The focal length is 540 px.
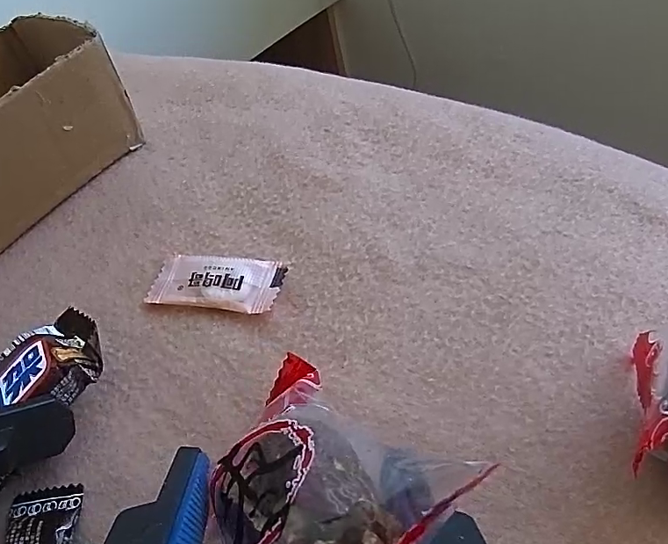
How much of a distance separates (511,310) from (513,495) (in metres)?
0.057

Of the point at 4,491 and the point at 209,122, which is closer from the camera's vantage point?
the point at 4,491

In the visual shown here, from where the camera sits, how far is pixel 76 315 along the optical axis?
6.34 inches

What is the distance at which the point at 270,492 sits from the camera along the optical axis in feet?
0.306

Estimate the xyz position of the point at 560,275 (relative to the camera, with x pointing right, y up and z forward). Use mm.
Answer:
(73, 0, 163)

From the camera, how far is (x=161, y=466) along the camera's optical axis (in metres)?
0.141

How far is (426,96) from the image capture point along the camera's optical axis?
0.240 metres

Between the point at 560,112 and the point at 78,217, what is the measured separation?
1.743 feet

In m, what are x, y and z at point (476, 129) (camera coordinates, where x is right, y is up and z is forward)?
(0.060, 0.060, 0.217)

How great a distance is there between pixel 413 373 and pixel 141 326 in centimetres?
9.3

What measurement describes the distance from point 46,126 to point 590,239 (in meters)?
0.223

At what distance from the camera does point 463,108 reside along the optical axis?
9.02 inches

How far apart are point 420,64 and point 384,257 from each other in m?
0.545

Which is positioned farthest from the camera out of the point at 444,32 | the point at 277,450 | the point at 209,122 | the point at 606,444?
the point at 444,32

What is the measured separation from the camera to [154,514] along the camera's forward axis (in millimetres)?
87

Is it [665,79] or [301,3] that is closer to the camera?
[665,79]

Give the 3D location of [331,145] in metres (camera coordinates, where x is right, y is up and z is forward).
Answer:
(-0.001, 0.053, 0.222)

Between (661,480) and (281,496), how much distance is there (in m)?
0.101

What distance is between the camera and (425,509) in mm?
73

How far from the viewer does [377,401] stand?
14.5cm

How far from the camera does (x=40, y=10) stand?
1.176 feet

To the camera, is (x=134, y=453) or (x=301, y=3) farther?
(x=301, y=3)

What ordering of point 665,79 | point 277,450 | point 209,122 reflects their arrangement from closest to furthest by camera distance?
point 277,450, point 209,122, point 665,79
